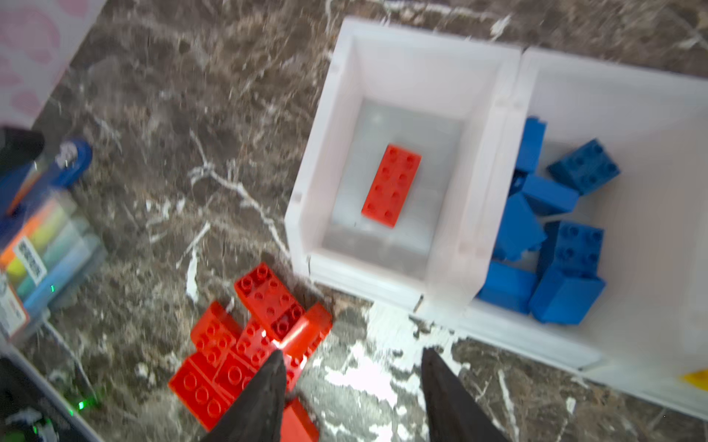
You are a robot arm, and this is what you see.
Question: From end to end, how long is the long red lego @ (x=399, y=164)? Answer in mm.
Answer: 63mm

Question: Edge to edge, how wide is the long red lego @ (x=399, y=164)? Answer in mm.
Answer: 31mm

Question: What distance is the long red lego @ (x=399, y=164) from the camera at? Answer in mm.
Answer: 218mm

